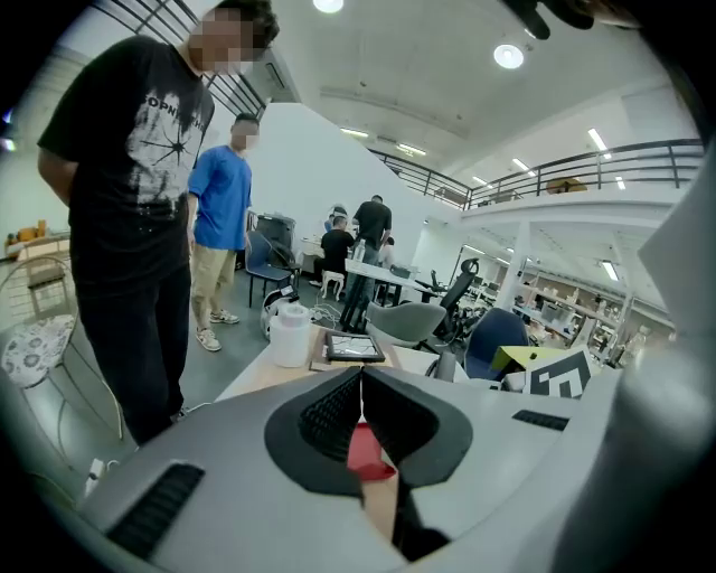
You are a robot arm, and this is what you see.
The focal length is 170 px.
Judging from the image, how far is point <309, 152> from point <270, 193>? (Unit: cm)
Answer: 102
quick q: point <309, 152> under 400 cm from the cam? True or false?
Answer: true
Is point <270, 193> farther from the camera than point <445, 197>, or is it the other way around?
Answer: point <445, 197>
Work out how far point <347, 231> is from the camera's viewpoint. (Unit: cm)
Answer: 260
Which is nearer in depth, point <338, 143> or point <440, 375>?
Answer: point <440, 375>
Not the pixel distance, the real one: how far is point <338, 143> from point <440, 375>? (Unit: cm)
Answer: 363
